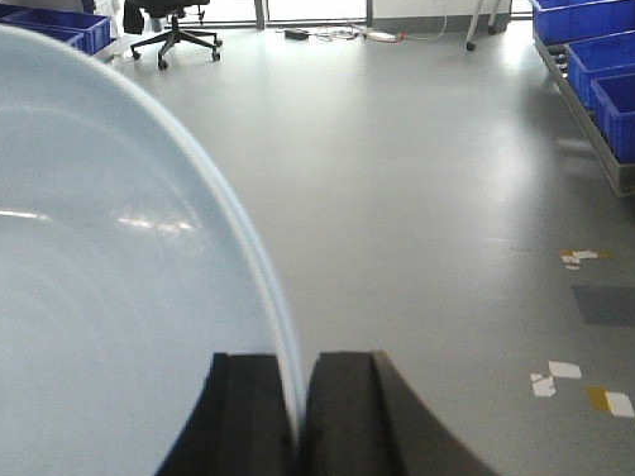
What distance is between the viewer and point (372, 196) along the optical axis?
2.348 meters

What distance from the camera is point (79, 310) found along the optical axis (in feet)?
0.495

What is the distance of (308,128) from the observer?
2.993m

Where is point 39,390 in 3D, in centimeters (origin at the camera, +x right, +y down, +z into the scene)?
(-6.7, 3.7, 15.0)

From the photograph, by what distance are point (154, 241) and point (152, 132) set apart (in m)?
0.027

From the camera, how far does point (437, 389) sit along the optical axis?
58.68 inches

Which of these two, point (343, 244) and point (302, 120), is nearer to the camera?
point (343, 244)

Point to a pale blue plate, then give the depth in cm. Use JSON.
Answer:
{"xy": [55, 313], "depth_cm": 15.1}

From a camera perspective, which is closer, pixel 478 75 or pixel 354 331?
pixel 354 331

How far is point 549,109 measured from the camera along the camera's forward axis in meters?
3.019

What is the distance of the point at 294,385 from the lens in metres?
0.101

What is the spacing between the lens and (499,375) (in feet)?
4.996

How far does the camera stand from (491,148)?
2.674 m

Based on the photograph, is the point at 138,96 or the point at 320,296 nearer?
the point at 138,96

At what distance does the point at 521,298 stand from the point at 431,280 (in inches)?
9.94

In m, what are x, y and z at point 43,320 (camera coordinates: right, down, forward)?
(-0.067, 0.020, 0.152)

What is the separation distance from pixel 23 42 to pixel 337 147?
2.667 meters

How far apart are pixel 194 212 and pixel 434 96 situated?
3.282m
